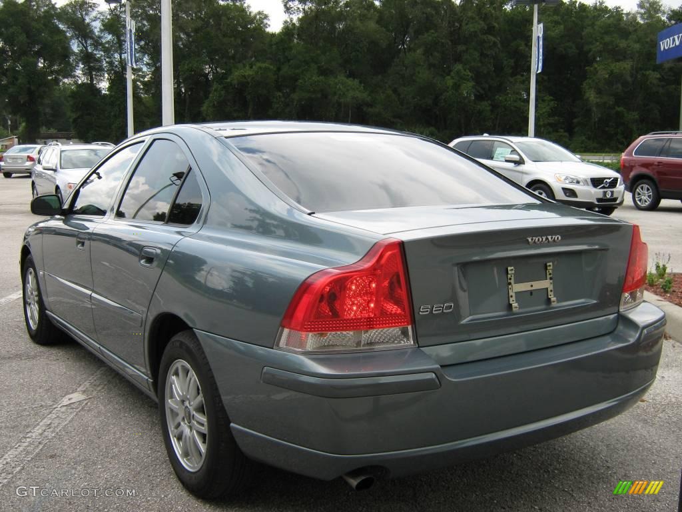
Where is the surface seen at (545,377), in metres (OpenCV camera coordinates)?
(0.73, 0.43, 2.59)

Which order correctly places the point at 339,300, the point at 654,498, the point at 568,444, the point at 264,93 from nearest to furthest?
the point at 339,300 → the point at 654,498 → the point at 568,444 → the point at 264,93

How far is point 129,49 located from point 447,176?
26.7 m

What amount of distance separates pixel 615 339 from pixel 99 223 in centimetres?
277

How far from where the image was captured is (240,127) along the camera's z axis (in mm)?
3605

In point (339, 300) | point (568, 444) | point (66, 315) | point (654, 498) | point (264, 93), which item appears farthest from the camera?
point (264, 93)

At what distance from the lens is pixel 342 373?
2.30 m

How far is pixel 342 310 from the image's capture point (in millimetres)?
2393

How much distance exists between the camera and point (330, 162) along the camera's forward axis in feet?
10.8

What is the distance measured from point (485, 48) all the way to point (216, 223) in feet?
246

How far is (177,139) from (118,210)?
651 millimetres

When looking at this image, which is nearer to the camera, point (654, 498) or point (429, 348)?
point (429, 348)

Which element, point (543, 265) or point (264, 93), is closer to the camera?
point (543, 265)

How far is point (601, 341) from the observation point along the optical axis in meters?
2.84

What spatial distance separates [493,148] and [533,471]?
13.2 meters

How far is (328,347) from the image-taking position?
2.38 m

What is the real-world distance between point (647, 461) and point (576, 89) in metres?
82.5

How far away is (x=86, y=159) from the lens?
14.7 meters

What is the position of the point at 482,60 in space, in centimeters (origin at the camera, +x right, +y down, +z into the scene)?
(1442, -1991, 7381)

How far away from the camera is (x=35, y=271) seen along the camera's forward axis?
5207 millimetres

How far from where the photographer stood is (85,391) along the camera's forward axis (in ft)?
14.2

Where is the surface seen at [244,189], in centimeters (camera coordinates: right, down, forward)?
(-40, -28, 300)

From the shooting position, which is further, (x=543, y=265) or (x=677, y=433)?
(x=677, y=433)
